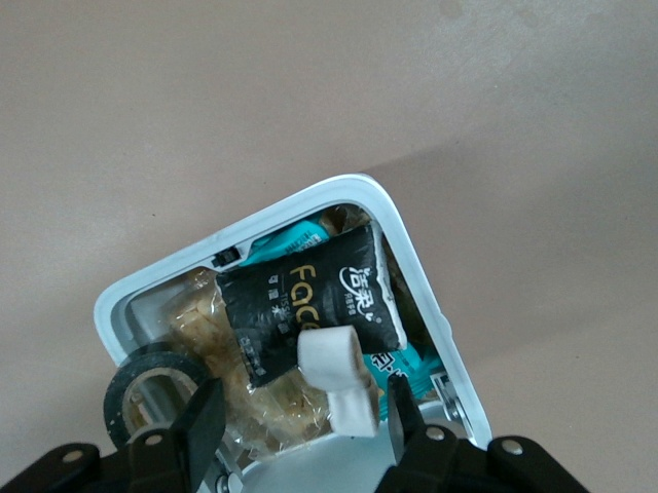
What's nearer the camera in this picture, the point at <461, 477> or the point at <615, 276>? point at <461, 477>
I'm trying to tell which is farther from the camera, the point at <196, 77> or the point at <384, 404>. point at <196, 77>
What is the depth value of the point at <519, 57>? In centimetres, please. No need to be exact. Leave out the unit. 25
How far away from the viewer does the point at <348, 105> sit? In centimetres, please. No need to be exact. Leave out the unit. 26
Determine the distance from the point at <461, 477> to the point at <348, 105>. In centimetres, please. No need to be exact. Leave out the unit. 22
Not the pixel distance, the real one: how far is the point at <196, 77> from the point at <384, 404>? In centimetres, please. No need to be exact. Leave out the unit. 24
